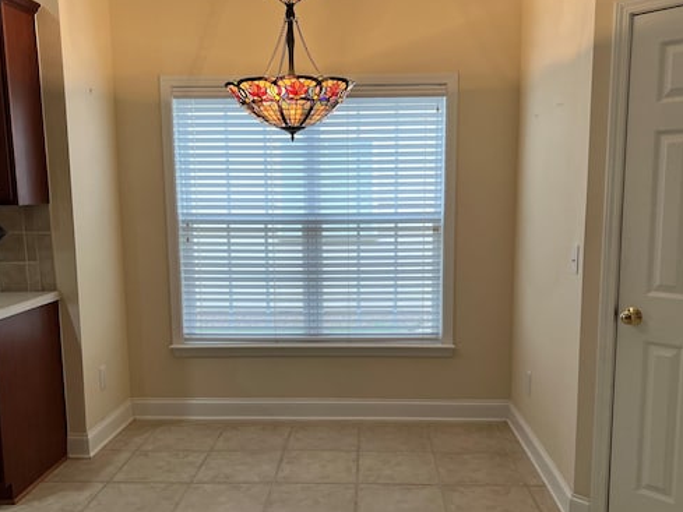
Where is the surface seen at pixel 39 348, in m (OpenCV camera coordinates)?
(-1.57, 0.48, 3.00)

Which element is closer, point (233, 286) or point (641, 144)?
point (641, 144)

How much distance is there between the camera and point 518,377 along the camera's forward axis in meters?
3.49

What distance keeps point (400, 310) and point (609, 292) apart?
1.53 meters

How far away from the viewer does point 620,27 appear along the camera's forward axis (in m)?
2.26

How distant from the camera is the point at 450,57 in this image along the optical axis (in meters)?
3.48

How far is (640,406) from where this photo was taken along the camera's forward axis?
7.56 feet

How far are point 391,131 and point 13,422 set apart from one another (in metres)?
2.58

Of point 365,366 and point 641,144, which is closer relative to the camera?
point 641,144

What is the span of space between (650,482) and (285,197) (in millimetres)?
2473

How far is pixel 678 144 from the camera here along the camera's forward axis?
216 cm

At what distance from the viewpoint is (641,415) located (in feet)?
7.56

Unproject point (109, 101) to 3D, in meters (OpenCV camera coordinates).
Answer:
(-1.41, -0.94, 3.56)

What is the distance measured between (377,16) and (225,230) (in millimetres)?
1599

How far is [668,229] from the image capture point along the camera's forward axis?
2.20m

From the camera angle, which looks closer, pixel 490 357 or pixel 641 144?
pixel 641 144

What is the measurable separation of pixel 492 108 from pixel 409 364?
1681 mm

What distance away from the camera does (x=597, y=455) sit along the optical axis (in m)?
2.43

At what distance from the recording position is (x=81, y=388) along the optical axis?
3.21 m

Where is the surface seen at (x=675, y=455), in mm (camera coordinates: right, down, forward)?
(1331, 796, 2231)

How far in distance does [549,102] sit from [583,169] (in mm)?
641
